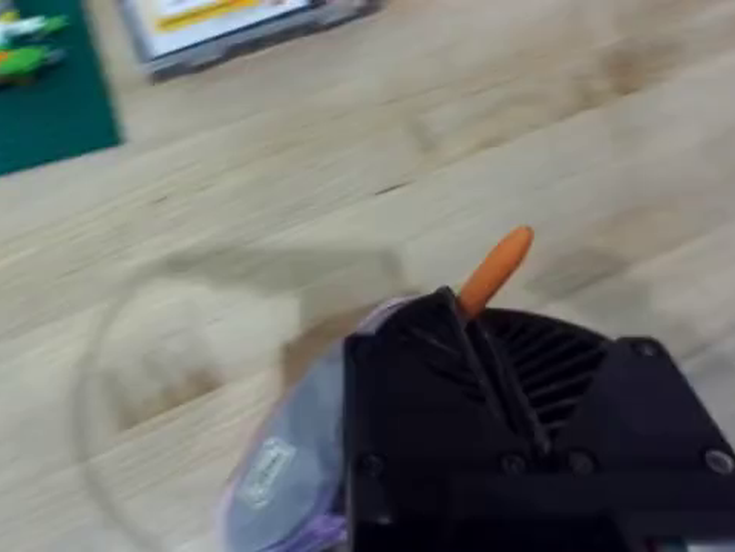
Question: Camera-to-spot at 66,423 range?
Answer: 0.381 m

Question: From this vantage point, how far off is the spot at 126,207?
Answer: 0.408 m

Question: Which one is farther, camera-wise: the spot at 475,132 or the spot at 199,43?
Answer: the spot at 475,132

